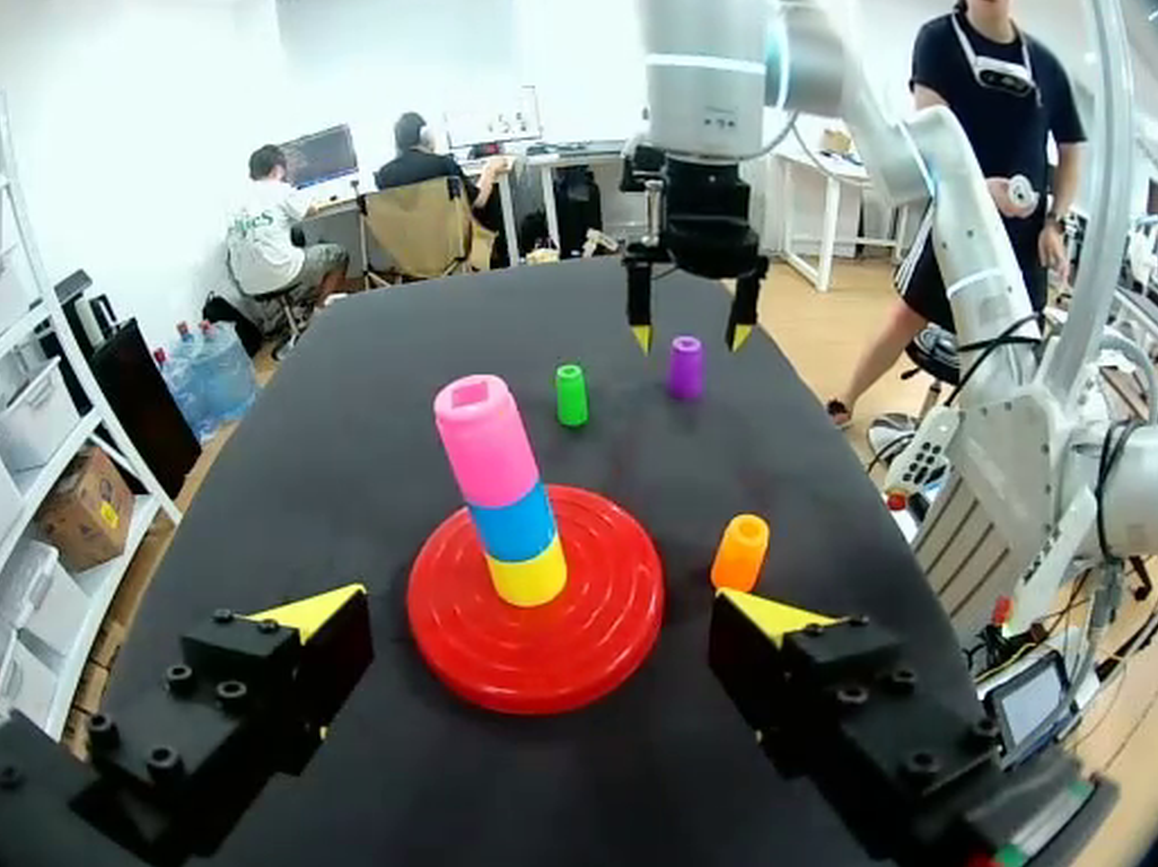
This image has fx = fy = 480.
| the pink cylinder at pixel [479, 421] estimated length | 6.3 centimeters |
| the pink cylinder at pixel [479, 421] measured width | 3.6 centimeters |
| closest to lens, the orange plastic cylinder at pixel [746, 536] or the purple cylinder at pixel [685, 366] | the orange plastic cylinder |
